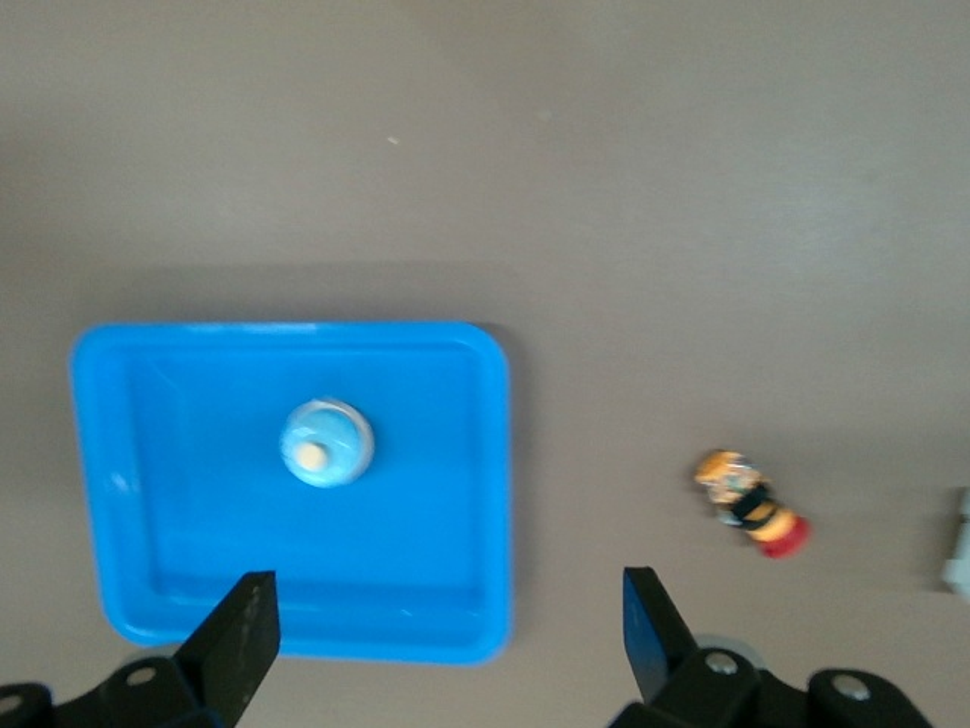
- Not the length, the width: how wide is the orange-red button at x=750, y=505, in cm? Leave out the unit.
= 4.0
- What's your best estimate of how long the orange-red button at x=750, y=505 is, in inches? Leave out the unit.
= 3.3
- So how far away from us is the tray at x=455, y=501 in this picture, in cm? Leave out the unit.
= 45.5
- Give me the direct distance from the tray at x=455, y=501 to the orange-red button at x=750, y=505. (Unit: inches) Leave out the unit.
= 8.4
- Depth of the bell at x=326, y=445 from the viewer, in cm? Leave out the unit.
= 41.9
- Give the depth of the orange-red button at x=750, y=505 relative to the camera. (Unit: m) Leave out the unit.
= 0.403
